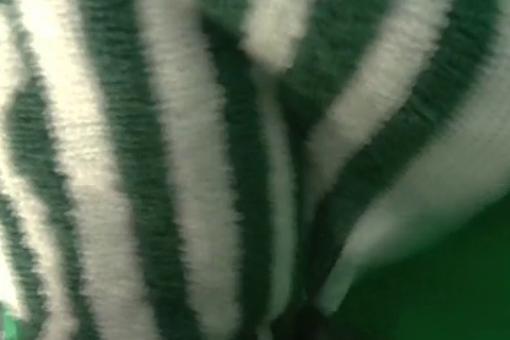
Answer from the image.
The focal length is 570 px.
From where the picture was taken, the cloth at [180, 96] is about 0.079 metres away.
